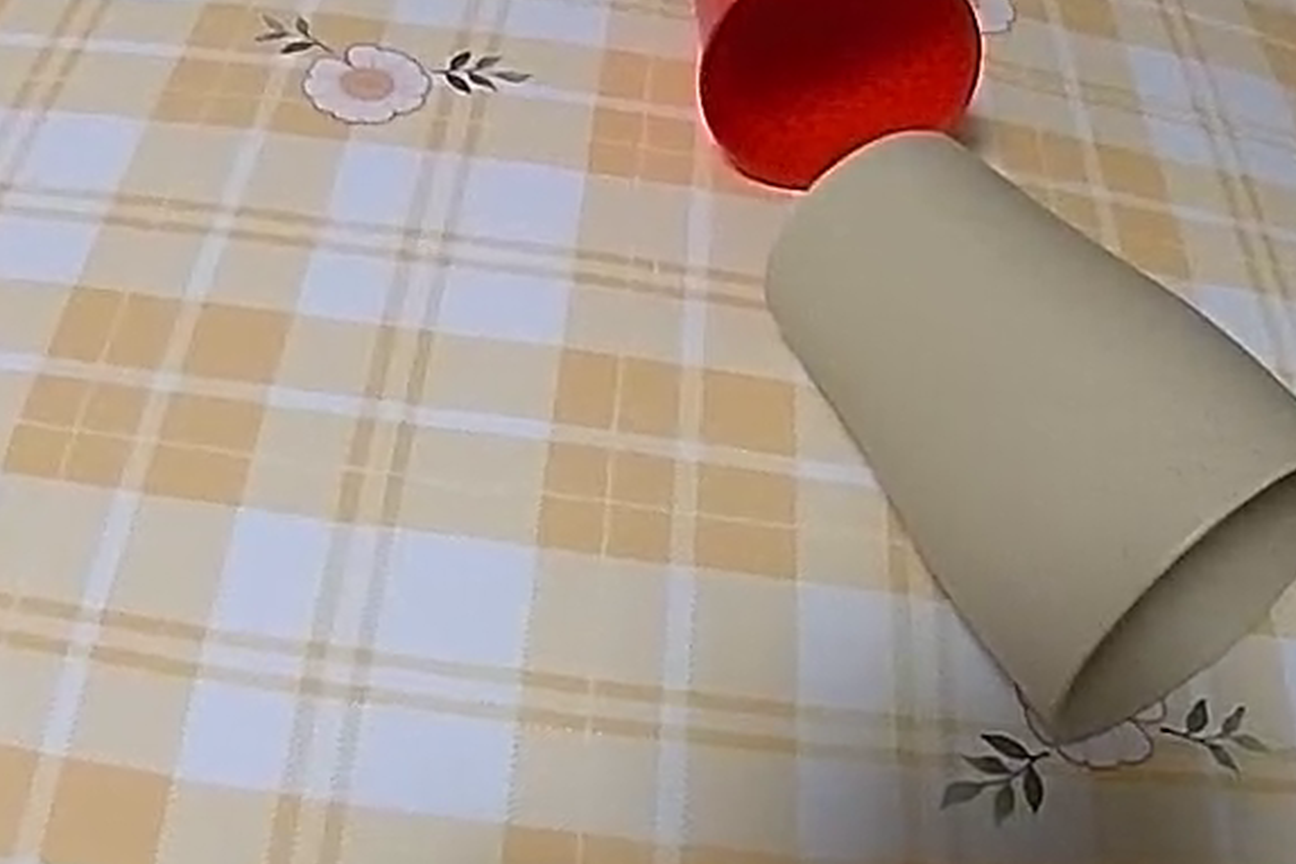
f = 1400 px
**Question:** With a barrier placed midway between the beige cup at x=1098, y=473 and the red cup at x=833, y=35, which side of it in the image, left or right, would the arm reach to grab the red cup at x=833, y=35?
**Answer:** left

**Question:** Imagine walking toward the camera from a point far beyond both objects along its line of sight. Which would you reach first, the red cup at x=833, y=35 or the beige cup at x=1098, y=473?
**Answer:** the red cup

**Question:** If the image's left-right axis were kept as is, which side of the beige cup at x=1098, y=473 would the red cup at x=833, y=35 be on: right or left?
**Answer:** left

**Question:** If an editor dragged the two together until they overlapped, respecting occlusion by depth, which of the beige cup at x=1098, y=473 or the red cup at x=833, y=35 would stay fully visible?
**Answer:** the beige cup

